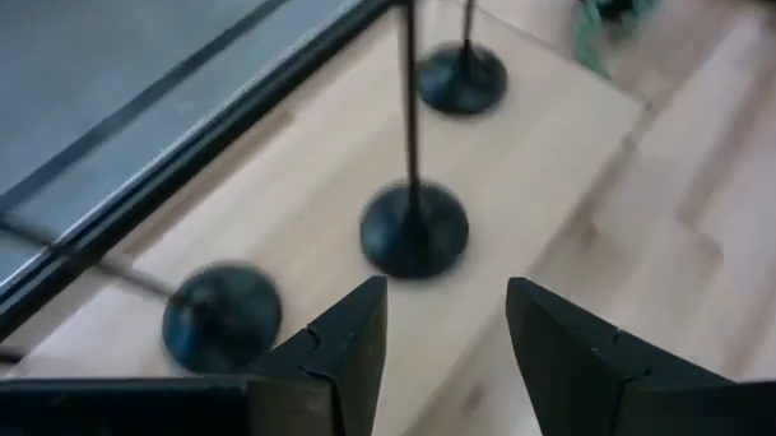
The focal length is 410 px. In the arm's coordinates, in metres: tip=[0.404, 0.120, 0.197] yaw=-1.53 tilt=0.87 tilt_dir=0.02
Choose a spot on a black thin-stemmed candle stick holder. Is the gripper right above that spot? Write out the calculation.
Black thin-stemmed candle stick holder: at (222, 311)
Where the gripper would land: (425, 380)
Gap right in the image ≈ -0.114 m
Gap up in the image ≈ 0.033 m
Image right, in the arm's axes = (cos(yaw), sin(yaw)) = (cos(-1.53), sin(-1.53)) = (0.041, -0.999)
Image up, in the arm's axes = (-sin(yaw), cos(yaw)) = (0.999, 0.041)
Move = gap right * image right + gap up * image up = -0.114 * (0.041, -0.999) + 0.033 * (0.999, 0.041) = (0.028, 0.115) m
Target = tip + move = (0.404, 0.120) + (0.028, 0.115) = (0.432, 0.235) m
Distance to move = sqrt(0.028^2 + 0.115^2) = 0.118 m
Lined up (within 0.02 m)? 0.118 >= 0.02, so no
